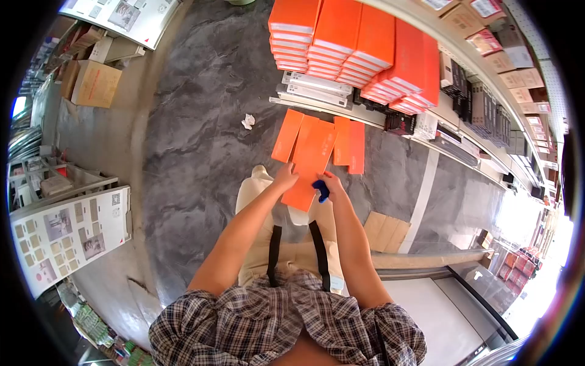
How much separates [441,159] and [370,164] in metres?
0.778

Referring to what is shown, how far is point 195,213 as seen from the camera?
126.5 cm

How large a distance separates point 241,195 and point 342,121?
2.545 ft

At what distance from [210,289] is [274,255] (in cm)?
28.8

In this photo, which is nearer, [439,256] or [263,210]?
[263,210]

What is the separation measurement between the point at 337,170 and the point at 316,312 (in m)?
1.068

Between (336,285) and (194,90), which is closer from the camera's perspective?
(336,285)

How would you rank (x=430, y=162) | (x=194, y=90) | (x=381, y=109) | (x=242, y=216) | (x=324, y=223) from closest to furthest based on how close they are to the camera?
(x=242, y=216)
(x=324, y=223)
(x=381, y=109)
(x=194, y=90)
(x=430, y=162)

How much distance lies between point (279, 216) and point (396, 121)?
964 millimetres

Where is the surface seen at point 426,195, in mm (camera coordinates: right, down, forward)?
(1144, 161, 1281)

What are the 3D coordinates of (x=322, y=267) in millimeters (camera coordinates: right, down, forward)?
(94, 275, 513)

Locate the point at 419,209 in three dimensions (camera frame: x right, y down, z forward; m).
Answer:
(1.077, 0.283, 1.297)

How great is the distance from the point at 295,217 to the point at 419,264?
127.5cm

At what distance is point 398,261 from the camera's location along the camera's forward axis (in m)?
1.309

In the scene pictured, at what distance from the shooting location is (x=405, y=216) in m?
1.300

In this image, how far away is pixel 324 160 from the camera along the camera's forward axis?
658 mm

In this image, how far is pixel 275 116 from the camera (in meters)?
1.167

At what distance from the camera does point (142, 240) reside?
4.330 feet

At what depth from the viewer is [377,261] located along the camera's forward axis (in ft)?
4.410

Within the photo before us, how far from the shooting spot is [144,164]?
1150mm

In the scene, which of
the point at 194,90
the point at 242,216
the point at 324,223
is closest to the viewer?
the point at 242,216

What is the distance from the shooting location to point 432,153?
122.3 cm
